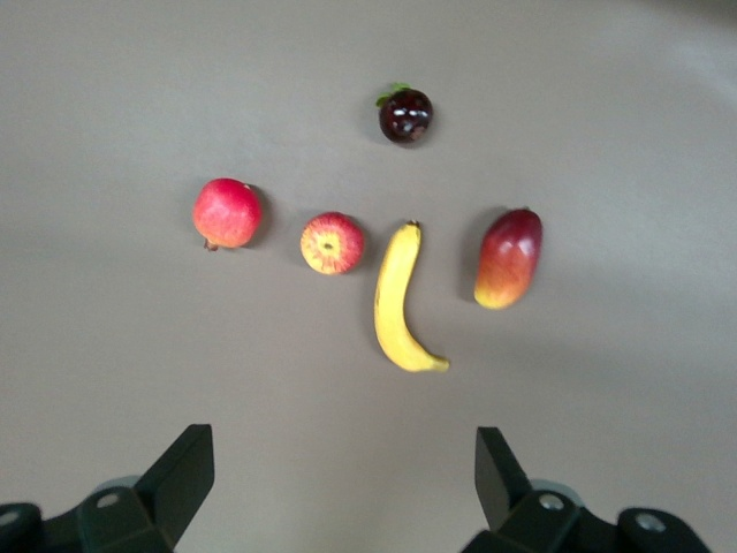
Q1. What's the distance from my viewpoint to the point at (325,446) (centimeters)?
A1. 61.0 cm.

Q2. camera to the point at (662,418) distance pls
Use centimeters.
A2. 58.1 cm.

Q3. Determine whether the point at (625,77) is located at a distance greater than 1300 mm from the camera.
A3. No.

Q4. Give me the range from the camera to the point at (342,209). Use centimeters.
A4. 55.7 cm.

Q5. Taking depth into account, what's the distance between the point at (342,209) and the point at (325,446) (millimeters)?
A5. 322 mm.

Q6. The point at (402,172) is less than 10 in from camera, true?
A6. No.

